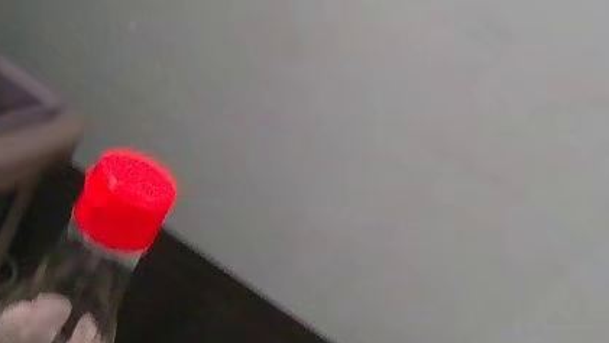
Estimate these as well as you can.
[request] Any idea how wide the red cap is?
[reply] 2.8cm
